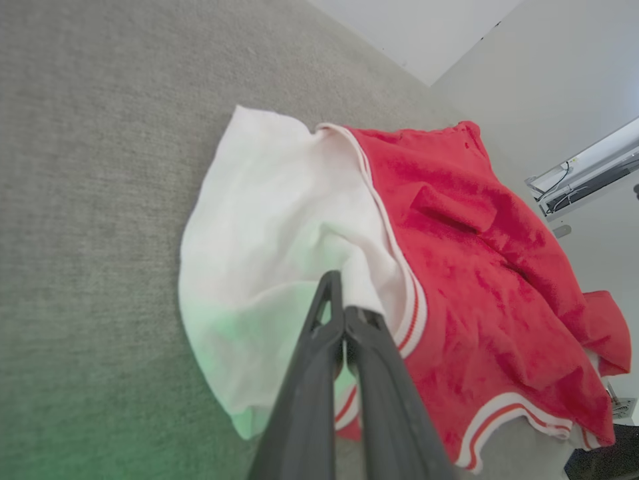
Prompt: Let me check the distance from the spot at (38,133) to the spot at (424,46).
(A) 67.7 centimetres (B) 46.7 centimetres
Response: (A) 67.7 centimetres

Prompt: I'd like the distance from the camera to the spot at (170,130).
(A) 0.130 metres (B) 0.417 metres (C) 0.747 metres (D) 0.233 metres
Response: (A) 0.130 metres

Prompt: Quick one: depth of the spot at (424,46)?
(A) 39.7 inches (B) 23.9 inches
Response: (B) 23.9 inches

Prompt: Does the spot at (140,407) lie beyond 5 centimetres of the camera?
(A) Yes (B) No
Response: (A) Yes

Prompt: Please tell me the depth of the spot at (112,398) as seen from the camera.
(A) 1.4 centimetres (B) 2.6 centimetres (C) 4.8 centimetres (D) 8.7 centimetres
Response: (D) 8.7 centimetres

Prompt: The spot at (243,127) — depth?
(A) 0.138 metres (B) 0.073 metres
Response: (A) 0.138 metres

